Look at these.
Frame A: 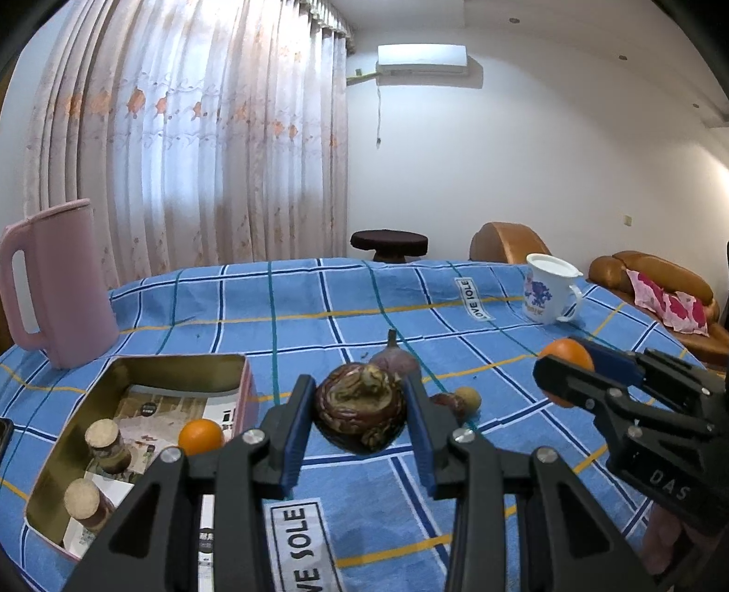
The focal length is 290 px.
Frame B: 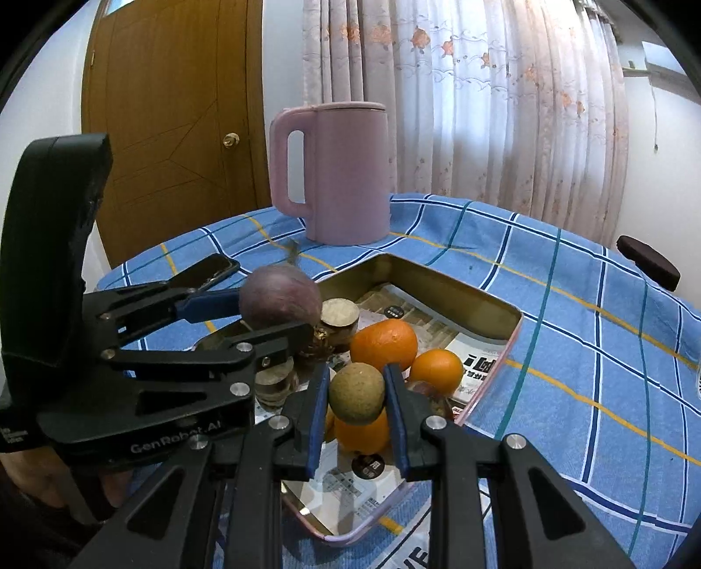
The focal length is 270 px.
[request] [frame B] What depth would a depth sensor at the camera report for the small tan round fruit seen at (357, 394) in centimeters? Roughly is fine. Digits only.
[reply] 10
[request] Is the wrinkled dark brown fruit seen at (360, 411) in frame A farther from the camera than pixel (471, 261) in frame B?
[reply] No
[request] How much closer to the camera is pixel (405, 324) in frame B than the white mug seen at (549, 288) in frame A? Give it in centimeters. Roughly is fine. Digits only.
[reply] 20
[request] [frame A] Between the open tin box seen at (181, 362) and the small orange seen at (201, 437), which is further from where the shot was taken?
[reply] open tin box
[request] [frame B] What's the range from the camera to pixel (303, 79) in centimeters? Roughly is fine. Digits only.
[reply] 66
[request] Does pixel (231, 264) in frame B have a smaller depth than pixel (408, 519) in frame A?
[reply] No
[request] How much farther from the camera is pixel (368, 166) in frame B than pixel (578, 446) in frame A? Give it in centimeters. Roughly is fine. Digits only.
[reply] 17
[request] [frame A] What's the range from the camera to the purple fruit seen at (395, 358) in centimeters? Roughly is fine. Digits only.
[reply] 24
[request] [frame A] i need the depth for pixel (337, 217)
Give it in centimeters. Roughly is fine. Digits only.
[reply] 243
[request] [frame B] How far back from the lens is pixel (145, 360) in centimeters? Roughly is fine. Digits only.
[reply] 8
